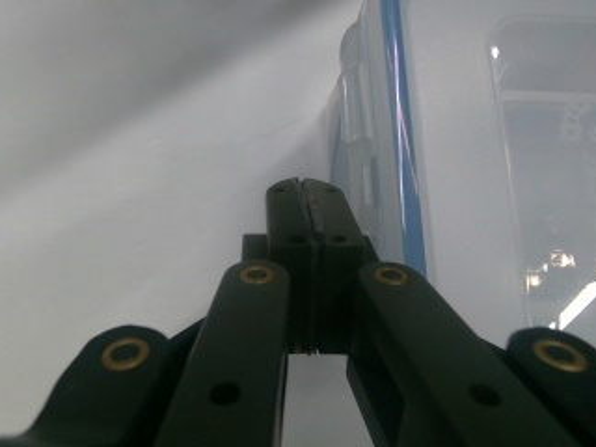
Distance of the box at pixel 475,159 from the lens?
=> about 0.168 m
If you stretched a string from the spot at 66,215 straight to the spot at 474,287, how long would it be?
=> about 0.150 m
How far does the camera sit from the spot at 583,270?
=> about 0.169 m
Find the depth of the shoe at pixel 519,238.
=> shoe not visible
